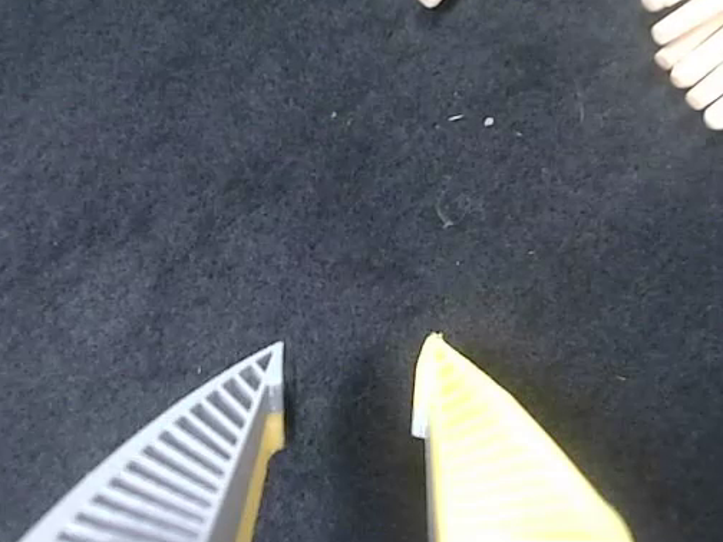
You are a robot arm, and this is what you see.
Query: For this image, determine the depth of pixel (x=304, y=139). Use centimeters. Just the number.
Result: 14.7
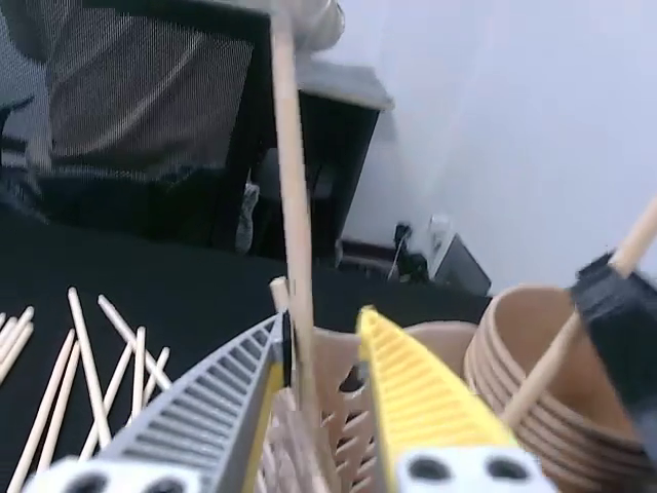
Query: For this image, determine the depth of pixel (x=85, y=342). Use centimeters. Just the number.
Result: 33.4
